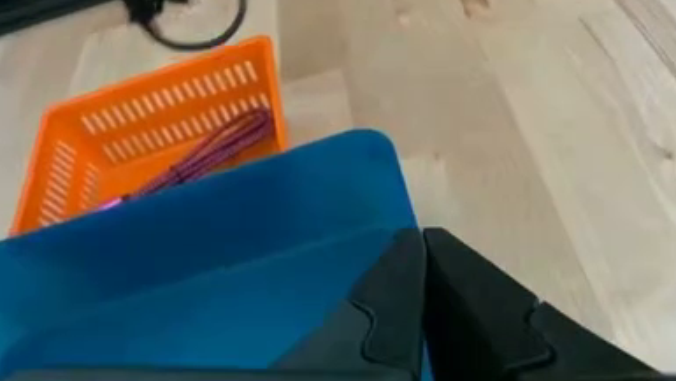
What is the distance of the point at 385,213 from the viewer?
29.7 cm

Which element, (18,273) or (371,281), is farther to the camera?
(18,273)

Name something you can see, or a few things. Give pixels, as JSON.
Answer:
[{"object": "reddish cable", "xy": [208, 151]}]

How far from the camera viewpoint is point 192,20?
50.1 cm

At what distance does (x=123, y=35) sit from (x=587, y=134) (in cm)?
40.8

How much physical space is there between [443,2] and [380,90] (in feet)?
0.328

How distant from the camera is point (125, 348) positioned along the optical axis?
306 mm

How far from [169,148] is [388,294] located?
0.340 metres

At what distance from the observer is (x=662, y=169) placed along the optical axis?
282mm

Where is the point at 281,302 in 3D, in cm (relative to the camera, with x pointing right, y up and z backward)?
(-2.9, -5.7, -29.6)

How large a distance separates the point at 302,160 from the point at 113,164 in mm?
185

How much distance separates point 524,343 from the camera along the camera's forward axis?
63 millimetres

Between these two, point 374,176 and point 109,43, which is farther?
point 109,43

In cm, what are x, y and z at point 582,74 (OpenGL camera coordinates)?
(14.8, 7.0, -33.6)

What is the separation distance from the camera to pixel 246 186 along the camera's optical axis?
0.277 metres

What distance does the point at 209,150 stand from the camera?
0.358 metres

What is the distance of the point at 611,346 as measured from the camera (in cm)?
6.3
